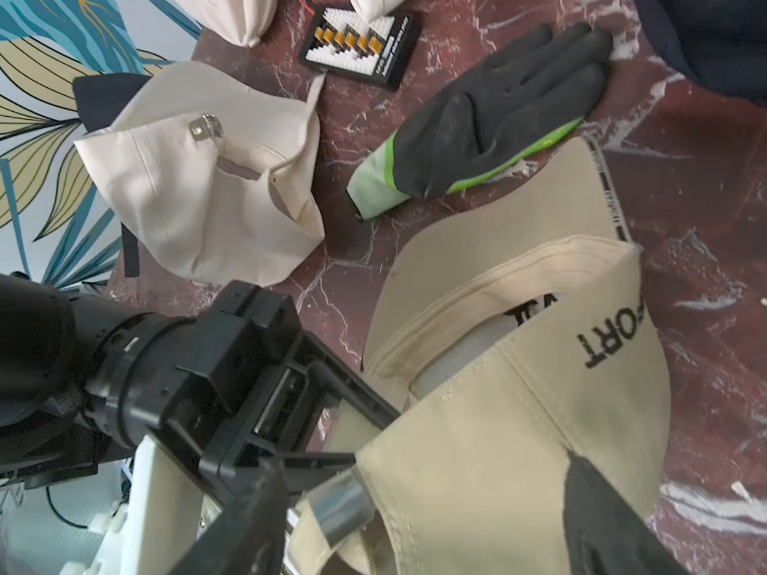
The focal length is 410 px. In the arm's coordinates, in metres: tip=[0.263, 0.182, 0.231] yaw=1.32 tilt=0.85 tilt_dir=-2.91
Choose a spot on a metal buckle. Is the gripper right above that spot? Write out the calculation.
Metal buckle: pixel (338, 509)
Going straight down, the gripper lands at: (501, 441)
Offset right in the picture ~ -0.050 m
Offset up in the picture ~ -0.021 m
Picture right, in the arm's axes = (cos(yaw), sin(yaw)) = (cos(1.32), sin(1.32)) = (0.248, 0.969)
Picture up, in the arm's axes = (-sin(yaw), cos(yaw)) = (-0.969, 0.248)
Move = offset right * picture right + offset up * picture up = -0.050 * (0.248, 0.969) + (-0.021) * (-0.969, 0.248) = (0.008, -0.054) m
Target = tip + move = (0.263, 0.182) + (0.008, -0.054) = (0.271, 0.128) m
Distance to move = sqrt(0.008**2 + (-0.054)**2) = 0.055 m
Lined up (within 0.02 m)? 0.055 >= 0.02, so no
